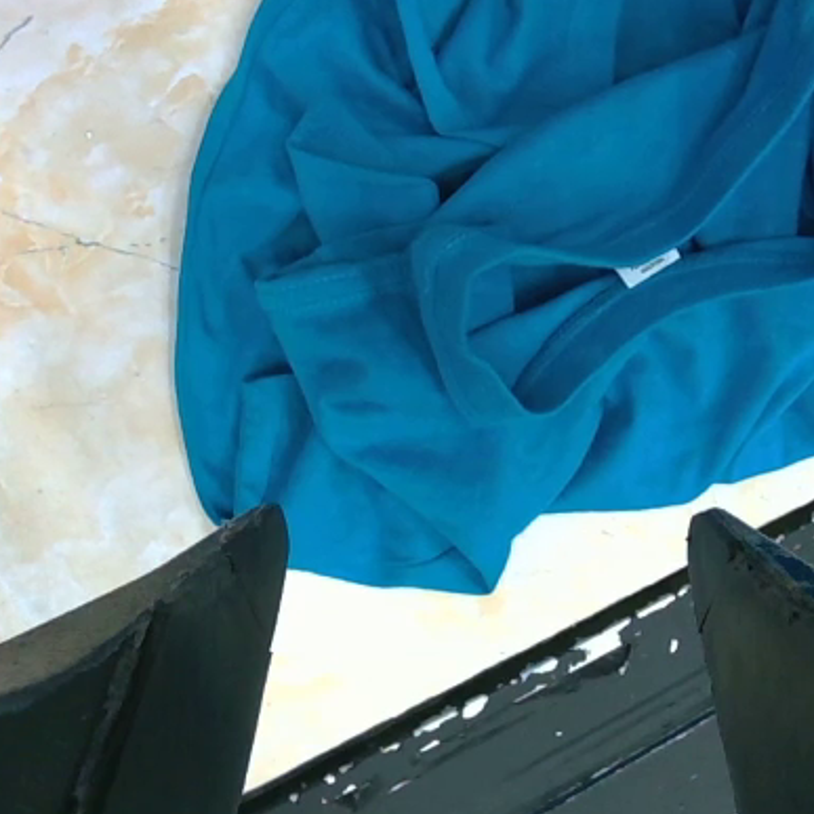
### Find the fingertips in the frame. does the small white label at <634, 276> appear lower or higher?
The small white label at <634, 276> is higher in the frame.

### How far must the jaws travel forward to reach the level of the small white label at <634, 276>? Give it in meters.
I'd say 0.150 meters.

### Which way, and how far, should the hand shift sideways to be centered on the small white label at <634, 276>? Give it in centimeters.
Best guess: 5.1 centimeters to the right.

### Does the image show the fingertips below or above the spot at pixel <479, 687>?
The fingertips appear above the spot at pixel <479, 687> in the image.

